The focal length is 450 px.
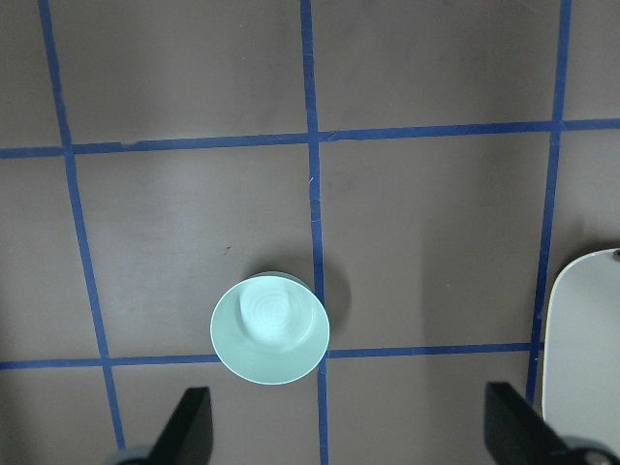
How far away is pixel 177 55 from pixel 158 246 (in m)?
0.193

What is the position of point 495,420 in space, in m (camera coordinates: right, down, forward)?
(0.055, 0.059, 0.137)

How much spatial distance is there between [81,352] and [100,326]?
4.0cm

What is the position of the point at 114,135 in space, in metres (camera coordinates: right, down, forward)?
(-0.200, -0.094, 0.444)

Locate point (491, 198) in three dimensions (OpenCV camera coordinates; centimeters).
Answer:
(17.9, -3.2, 45.7)

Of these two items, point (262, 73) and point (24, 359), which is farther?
point (24, 359)

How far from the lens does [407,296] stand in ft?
1.594

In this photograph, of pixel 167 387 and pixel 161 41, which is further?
pixel 167 387

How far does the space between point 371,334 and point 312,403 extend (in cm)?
11.0

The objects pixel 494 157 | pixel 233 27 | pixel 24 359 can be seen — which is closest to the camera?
pixel 233 27

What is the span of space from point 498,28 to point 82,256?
47.5 centimetres

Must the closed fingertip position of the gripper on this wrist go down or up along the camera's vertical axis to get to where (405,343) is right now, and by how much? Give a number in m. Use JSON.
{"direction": "down", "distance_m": 0.067}

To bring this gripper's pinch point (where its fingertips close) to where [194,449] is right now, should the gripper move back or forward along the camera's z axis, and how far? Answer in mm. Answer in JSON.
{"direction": "back", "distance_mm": 35}

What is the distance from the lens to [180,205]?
0.462m

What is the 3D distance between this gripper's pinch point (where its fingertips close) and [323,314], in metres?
0.294

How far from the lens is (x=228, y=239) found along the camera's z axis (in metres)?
0.471

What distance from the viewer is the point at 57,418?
530 mm

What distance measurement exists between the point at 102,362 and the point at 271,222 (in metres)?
0.258

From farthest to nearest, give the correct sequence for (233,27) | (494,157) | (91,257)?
(91,257) → (494,157) → (233,27)

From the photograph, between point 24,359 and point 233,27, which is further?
point 24,359

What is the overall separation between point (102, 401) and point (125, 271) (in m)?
0.169

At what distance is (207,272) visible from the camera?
0.481 meters

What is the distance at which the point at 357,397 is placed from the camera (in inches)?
20.41

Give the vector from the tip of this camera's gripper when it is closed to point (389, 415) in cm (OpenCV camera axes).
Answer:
(7.6, 15.8, 36.5)

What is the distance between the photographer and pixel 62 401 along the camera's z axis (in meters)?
0.524

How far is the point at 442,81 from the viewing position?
0.428m

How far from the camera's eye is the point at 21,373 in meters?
0.515
